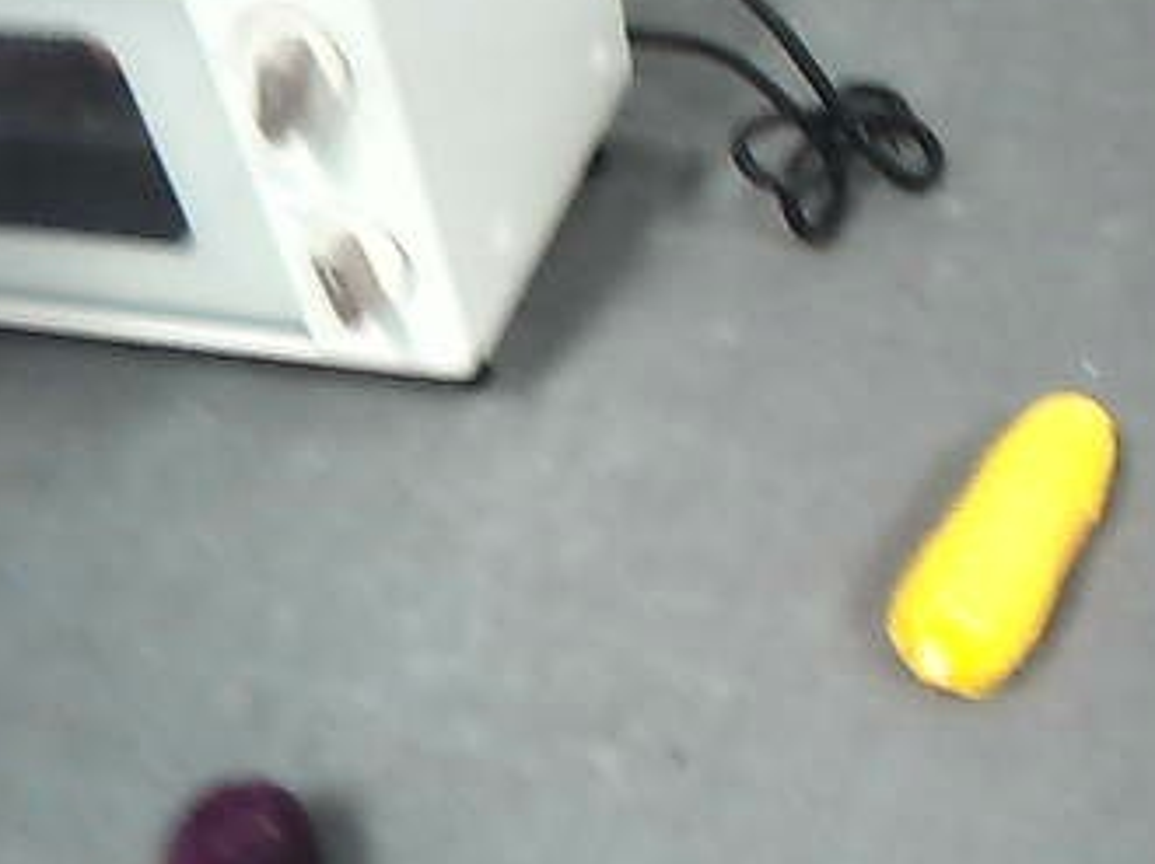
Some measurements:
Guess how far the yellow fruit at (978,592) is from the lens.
That's 19.4 inches.
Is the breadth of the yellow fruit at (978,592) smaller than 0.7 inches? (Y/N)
N
